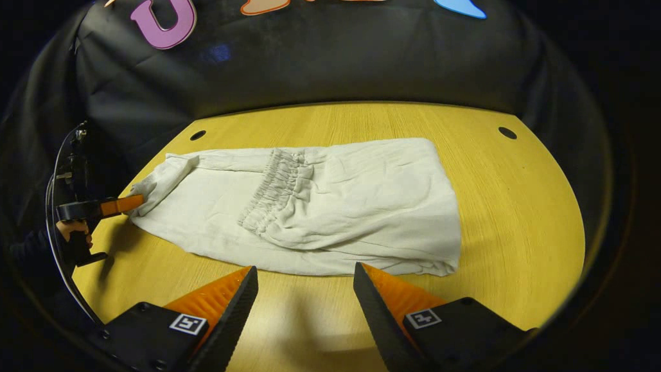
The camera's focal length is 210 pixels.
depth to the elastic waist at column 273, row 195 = 24 centimeters.
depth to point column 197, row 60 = 37 centimeters.
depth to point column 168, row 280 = 19 centimeters.
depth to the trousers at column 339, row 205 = 24 centimeters.
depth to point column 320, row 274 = 20 centimeters.
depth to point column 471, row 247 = 20 centimeters.
